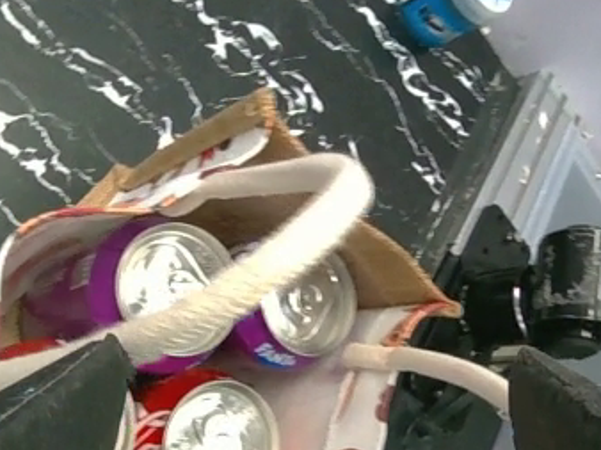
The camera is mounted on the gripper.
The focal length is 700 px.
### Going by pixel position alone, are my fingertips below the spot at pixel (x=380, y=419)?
no

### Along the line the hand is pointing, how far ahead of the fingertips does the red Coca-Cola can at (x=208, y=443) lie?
4.2 cm

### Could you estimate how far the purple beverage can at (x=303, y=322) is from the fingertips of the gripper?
15.8 cm

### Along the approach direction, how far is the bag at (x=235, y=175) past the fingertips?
10.2 cm

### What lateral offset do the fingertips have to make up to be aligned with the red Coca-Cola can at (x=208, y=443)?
left: 4.2 cm

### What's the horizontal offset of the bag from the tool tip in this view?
left: 2.8 cm

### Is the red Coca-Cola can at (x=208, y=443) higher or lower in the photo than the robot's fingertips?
lower

